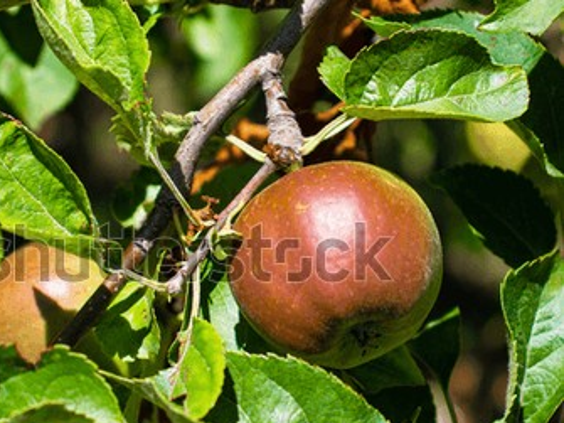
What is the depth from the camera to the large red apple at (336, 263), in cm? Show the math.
Edges: (228, 267), (442, 266)
Real size parallel to the image plane ≈ 5.9 cm
Size in pixels = √((442 - 228)² + (267 - 266)²) = 214 px
Focal length ≈ 2020 px
Distance = focal length · real size / size in pixels = 2020 · 5.9 / 214 = 55.7 cm
